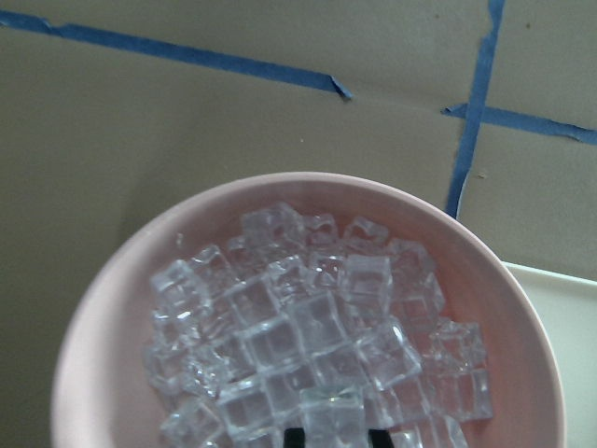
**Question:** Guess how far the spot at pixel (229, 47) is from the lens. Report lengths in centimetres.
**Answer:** It's 26.9 cm away.

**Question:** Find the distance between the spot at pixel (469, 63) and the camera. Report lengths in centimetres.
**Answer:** Roughly 26.5 cm.

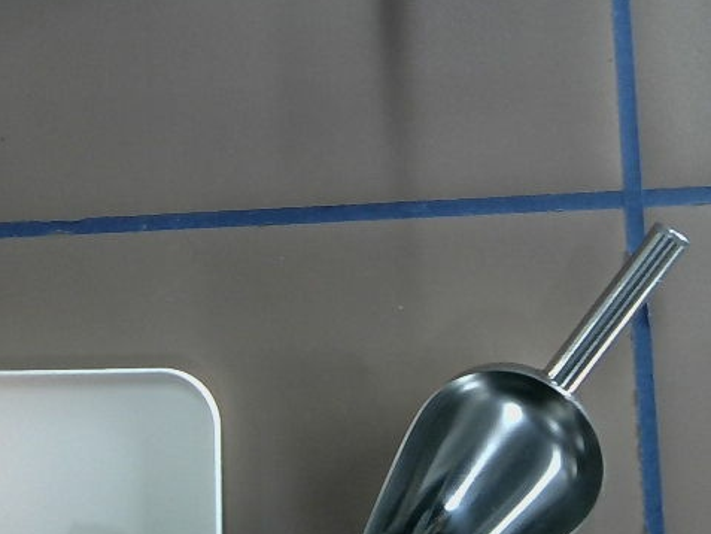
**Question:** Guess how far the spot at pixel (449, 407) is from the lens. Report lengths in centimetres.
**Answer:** It's 35.6 cm away.

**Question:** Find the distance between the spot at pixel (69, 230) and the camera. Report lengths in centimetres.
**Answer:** Roughly 43.4 cm.

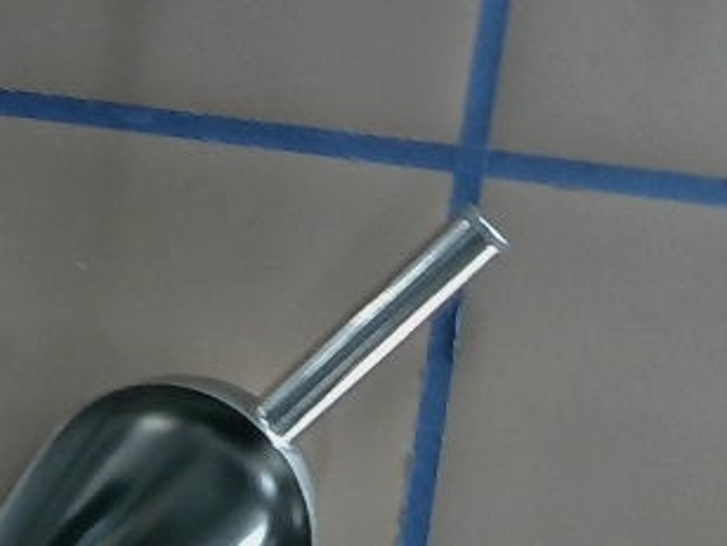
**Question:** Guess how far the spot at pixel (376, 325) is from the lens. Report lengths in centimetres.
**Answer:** It's 34.1 cm away.

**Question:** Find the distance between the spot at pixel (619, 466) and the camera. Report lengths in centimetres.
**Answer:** Roughly 39.3 cm.

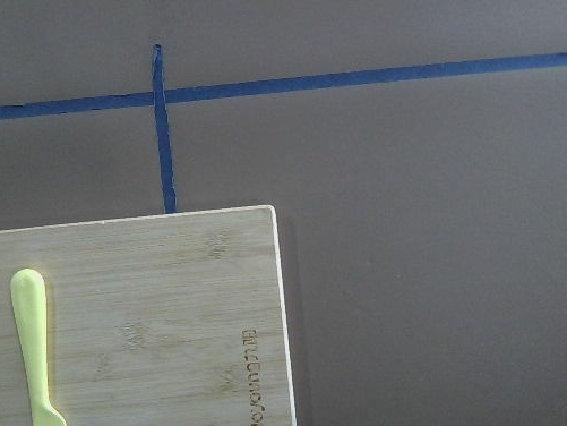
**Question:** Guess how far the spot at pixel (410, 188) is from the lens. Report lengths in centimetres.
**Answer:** It's 39.0 cm away.

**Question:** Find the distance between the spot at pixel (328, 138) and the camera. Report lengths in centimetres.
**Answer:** Roughly 38.8 cm.

